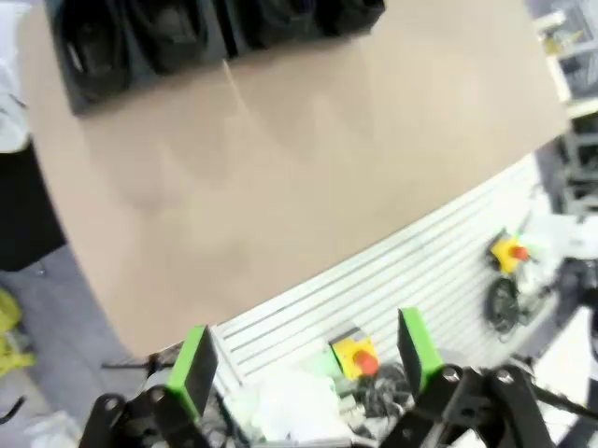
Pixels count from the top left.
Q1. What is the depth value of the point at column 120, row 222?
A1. about 0.420 m

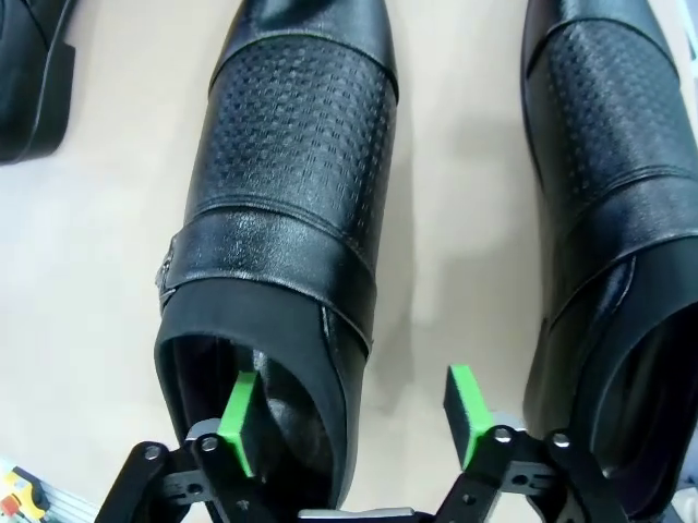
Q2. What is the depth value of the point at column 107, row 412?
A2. about 0.241 m

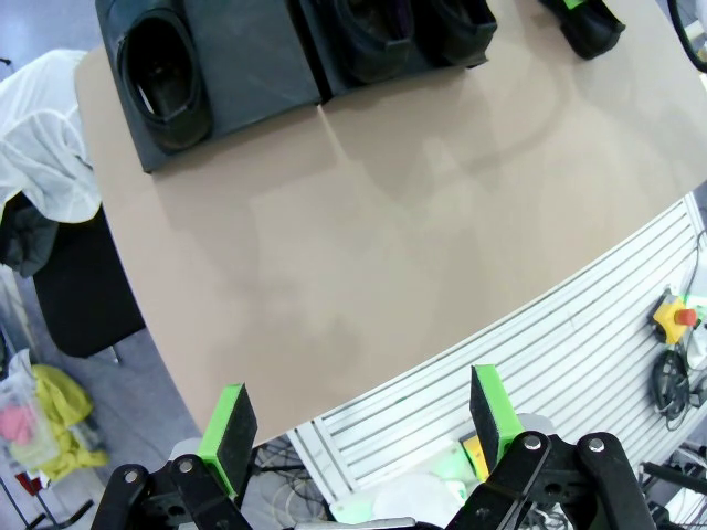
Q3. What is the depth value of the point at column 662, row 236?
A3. about 0.709 m

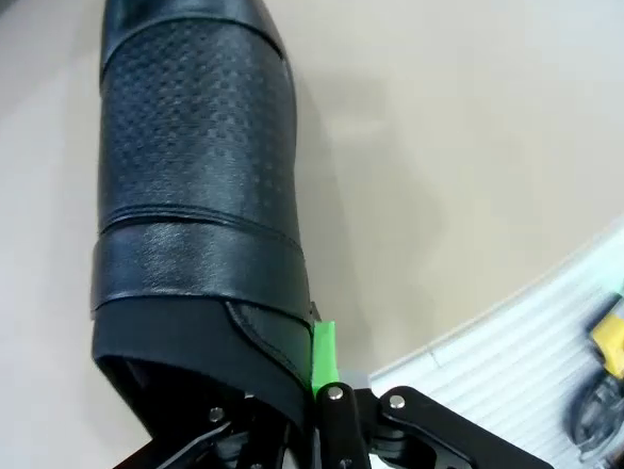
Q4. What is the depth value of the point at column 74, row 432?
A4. about 0.237 m

